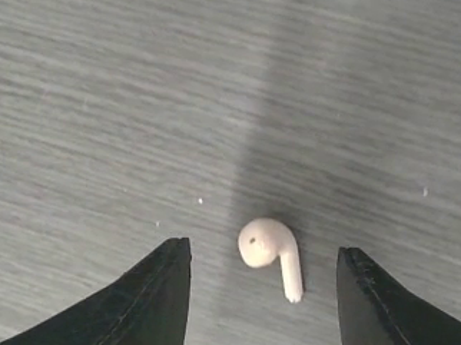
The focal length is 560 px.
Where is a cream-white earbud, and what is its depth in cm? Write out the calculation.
Pixel: (264, 242)
Endpoints: (244, 226), (301, 275)
Apparent size = sqrt((301 - 244)^2 + (275 - 226)^2) = 75 px
True size: about 2.5 cm
Distance = focal length * true size / apparent size = 560 * 2.5 / 75 = 18.7 cm
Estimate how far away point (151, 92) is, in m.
0.192
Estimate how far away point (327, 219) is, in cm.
18.9
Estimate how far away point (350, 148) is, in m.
0.182
